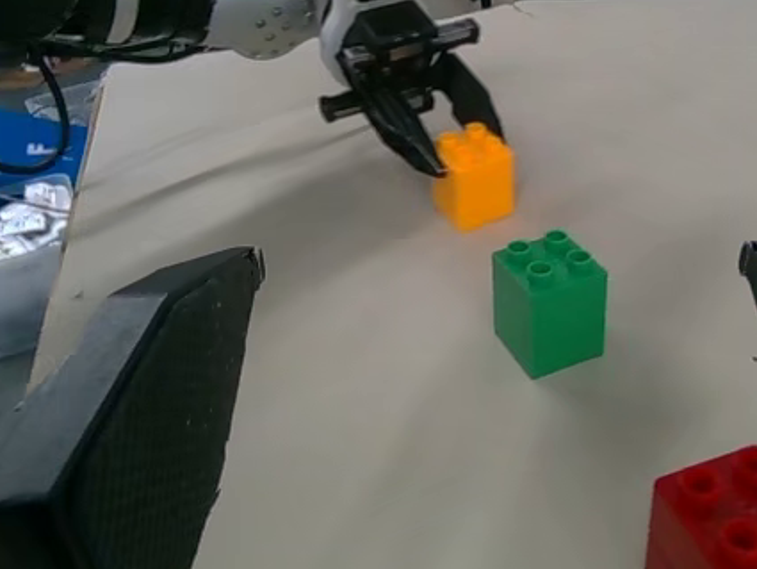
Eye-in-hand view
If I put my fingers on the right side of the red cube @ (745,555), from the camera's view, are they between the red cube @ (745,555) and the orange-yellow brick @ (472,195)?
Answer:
No.
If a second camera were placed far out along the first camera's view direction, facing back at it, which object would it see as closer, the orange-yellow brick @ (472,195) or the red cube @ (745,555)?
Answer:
The orange-yellow brick.
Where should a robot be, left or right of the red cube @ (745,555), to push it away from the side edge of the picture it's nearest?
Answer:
Right.
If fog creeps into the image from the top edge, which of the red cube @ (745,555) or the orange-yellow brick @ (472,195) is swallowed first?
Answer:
The orange-yellow brick.
